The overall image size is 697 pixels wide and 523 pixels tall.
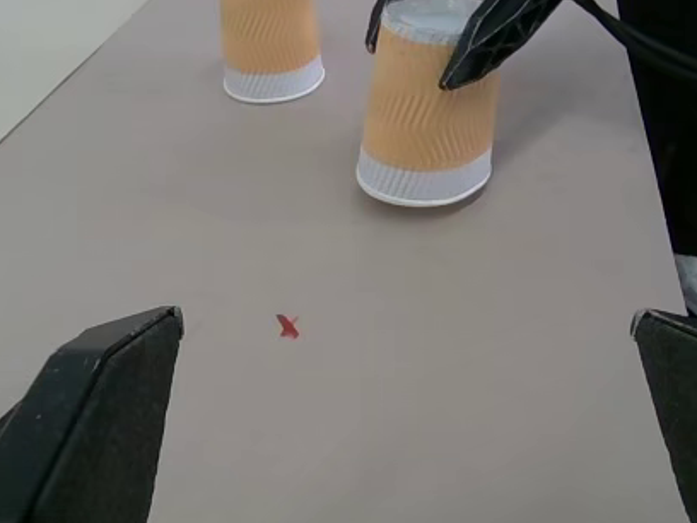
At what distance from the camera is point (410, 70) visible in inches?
12.38

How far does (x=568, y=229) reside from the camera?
33.8 centimetres

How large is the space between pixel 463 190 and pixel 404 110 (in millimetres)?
53

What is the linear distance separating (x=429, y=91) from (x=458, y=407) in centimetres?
14.7

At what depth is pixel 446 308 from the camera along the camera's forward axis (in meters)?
0.300

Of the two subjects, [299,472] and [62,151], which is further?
[62,151]

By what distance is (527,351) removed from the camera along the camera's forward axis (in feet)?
0.921

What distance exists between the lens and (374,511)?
229mm

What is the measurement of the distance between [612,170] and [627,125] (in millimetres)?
52

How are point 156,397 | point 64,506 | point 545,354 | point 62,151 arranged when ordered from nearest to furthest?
point 64,506
point 156,397
point 545,354
point 62,151

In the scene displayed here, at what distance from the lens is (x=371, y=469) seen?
0.242m

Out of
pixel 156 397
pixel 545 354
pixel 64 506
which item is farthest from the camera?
pixel 545 354

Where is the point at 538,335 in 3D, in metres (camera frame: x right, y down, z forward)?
(0.081, 0.032, 0.287)

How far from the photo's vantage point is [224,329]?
0.969 feet

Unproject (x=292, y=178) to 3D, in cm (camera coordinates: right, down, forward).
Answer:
(-3.1, -4.6, 38.0)

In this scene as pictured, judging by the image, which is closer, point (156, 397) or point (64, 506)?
point (64, 506)

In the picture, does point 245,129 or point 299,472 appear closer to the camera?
point 299,472

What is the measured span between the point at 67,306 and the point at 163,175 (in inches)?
4.20

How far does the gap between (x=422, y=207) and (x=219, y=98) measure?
0.176 meters

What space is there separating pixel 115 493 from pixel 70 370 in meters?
0.014

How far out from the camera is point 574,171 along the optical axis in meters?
0.375

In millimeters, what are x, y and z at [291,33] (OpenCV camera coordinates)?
(-36, -145, 435)

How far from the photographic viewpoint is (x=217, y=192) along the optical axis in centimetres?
37.4
